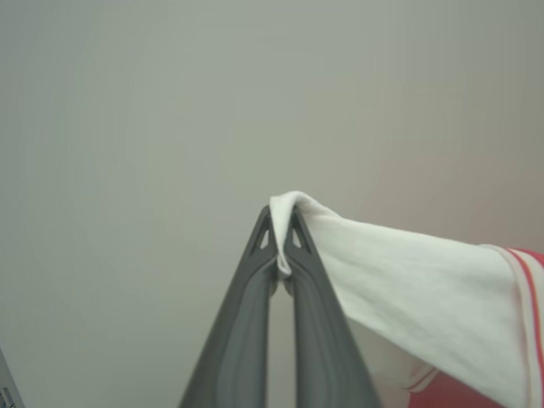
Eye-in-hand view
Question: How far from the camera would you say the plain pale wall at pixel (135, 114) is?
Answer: 10.0 inches.

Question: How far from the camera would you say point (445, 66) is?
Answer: 9.1 inches.

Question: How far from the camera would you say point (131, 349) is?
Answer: 13.0 inches.

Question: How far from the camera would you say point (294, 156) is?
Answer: 10.2 inches.

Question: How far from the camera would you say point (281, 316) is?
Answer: 13.0 inches.

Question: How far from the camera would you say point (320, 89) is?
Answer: 9.5 inches.

